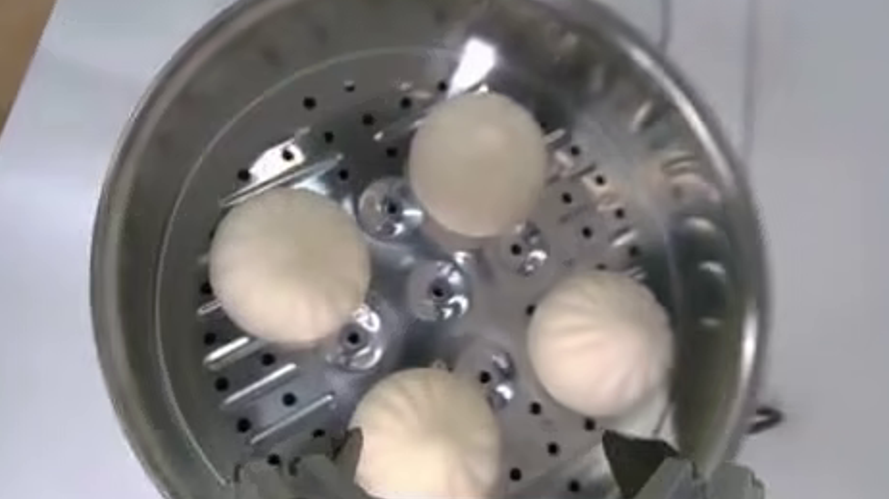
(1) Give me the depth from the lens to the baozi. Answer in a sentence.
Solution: The range from the camera to the baozi is 0.313 metres.
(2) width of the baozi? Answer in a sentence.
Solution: The true width of the baozi is 0.073 metres.
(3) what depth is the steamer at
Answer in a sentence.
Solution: The camera sees the steamer at a depth of 0.274 metres.
